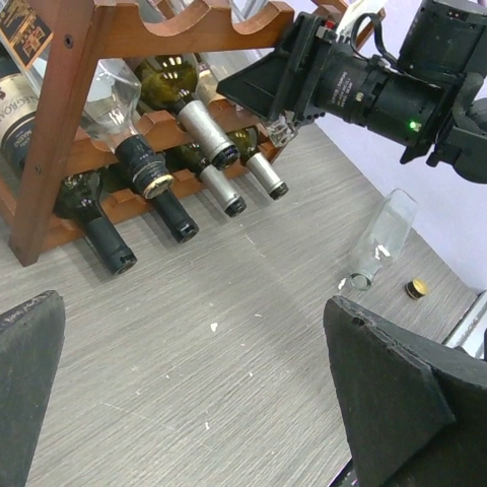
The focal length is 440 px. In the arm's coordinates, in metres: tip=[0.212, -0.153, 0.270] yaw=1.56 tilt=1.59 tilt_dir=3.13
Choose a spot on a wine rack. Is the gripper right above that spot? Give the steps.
Wine rack: pixel (99, 29)
Where the gripper would land: (53, 476)
Error right in the image: about -0.056 m (measured in the arm's xy plane; from this camera angle, the point appears right of the landing spot)
Error up in the image: about 0.176 m
Image right, in the arm's axes = (cos(yaw), sin(yaw)) = (cos(1.56), sin(1.56)) = (0.011, 1.000)
Image up, in the arm's axes = (-sin(yaw), cos(yaw)) = (-1.000, 0.011)
Move = error right * image right + error up * image up = -0.056 * (0.011, 1.000) + 0.176 * (-1.000, 0.011) = (-0.177, -0.054) m
New position = tip + move = (0.212, -0.153) + (-0.177, -0.054) = (0.035, -0.207) m
Distance to move = sqrt((-0.177)^2 + (-0.054)^2) = 0.185 m
Lined up (within 0.02 m)? 0.185 >= 0.02, so no
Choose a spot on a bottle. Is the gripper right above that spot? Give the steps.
Bottle: pixel (183, 156)
Where the gripper would land: (53, 476)
Error right in the image: about 0.074 m
Error up in the image: about 0.359 m
Image right, in the arm's axes = (cos(yaw), sin(yaw)) = (cos(1.56), sin(1.56)) = (0.011, 1.000)
Image up, in the arm's axes = (-sin(yaw), cos(yaw)) = (-1.000, 0.011)
Move = error right * image right + error up * image up = 0.074 * (0.011, 1.000) + 0.359 * (-1.000, 0.011) = (-0.358, 0.078) m
New position = tip + move = (0.212, -0.153) + (-0.358, 0.078) = (-0.146, -0.075) m
Distance to move = sqrt((-0.358)^2 + 0.078^2) = 0.366 m
Lined up (within 0.02 m)? 0.366 >= 0.02, so no
